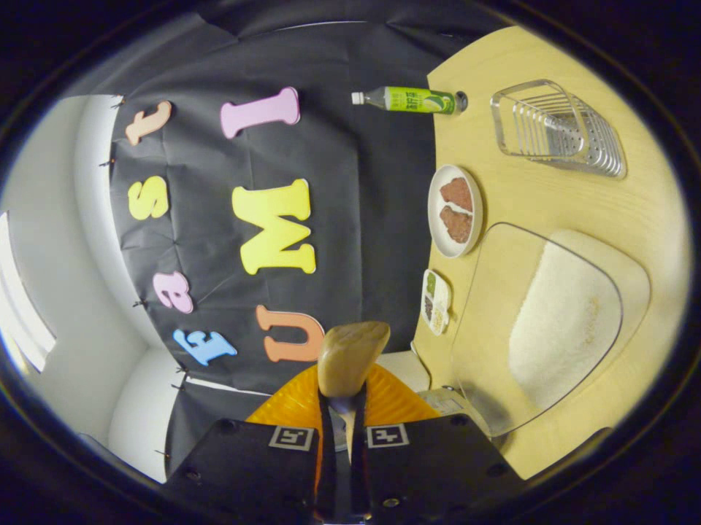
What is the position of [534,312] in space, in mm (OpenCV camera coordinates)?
(266, 78, 253)

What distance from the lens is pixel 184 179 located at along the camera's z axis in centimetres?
69.9

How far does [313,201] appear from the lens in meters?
0.757

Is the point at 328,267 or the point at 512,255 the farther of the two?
the point at 328,267

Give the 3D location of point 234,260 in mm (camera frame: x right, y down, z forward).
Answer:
(-452, -10, 840)

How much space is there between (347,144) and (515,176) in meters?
0.550

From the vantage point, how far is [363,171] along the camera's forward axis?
0.708m

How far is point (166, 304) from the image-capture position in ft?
2.911

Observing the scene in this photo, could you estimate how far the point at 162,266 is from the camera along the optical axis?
827mm

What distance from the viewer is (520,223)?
28.3 centimetres

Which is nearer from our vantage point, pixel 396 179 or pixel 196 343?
pixel 396 179

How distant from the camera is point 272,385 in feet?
3.179

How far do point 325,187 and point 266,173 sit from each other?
0.707ft

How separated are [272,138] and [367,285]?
67.8cm

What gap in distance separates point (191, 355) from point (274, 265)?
86.0cm

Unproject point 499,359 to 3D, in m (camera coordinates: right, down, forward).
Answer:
(0.271, 0.196, 0.325)

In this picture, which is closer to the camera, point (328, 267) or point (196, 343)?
point (328, 267)

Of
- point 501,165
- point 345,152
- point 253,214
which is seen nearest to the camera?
point 501,165

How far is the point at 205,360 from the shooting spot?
3.245 feet

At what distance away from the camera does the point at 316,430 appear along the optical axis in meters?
0.061

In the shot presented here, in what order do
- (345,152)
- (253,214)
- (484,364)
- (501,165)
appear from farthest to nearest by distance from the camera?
(253,214)
(345,152)
(484,364)
(501,165)

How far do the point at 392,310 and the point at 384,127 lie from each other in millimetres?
738

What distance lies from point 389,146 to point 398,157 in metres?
0.048
